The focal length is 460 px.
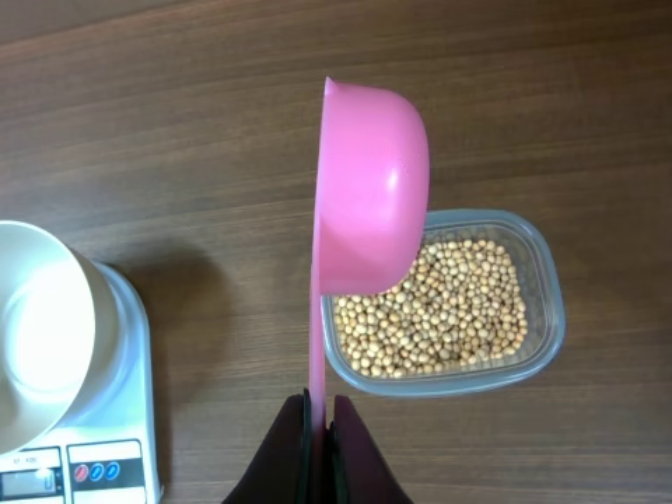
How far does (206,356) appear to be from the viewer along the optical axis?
39.2cm

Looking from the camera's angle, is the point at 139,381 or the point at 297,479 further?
the point at 139,381

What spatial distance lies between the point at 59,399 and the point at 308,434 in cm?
36.4

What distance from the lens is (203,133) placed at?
43.3cm

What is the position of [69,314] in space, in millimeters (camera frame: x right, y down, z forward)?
(-220, 51, 365)

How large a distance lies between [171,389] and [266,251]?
14.6 centimetres

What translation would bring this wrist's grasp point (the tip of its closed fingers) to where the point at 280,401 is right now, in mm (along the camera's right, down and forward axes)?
(-43, 90, 283)

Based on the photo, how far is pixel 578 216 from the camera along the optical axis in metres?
0.379

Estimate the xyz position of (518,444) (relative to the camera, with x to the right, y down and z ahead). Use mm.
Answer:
(140, 148, 352)

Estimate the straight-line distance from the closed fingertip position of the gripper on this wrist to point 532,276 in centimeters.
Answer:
26.3

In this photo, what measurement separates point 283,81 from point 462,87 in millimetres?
167

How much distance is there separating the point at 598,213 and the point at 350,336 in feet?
0.763

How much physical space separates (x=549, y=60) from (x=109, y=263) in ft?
1.449

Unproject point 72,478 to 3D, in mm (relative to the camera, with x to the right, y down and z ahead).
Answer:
(-219, 188, 366)

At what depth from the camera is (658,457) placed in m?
0.340

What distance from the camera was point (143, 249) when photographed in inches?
16.43

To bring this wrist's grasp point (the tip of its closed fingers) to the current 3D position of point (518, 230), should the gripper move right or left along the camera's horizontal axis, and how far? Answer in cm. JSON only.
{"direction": "right", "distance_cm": 12.7}

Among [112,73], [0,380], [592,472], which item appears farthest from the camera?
[112,73]

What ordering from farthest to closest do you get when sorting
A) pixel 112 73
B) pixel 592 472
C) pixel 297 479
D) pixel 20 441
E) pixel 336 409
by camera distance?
pixel 112 73 → pixel 592 472 → pixel 20 441 → pixel 336 409 → pixel 297 479

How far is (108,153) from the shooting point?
441 mm

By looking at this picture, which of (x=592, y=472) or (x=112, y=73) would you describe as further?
(x=112, y=73)

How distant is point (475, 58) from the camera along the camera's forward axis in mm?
417

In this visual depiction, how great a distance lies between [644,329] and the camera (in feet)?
1.173

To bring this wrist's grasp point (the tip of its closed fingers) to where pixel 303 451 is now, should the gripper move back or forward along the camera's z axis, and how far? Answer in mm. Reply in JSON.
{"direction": "back", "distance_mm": 26}

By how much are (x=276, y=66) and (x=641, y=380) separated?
1.350 feet

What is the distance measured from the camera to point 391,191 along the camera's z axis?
0.116 meters

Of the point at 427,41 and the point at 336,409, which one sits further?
the point at 427,41
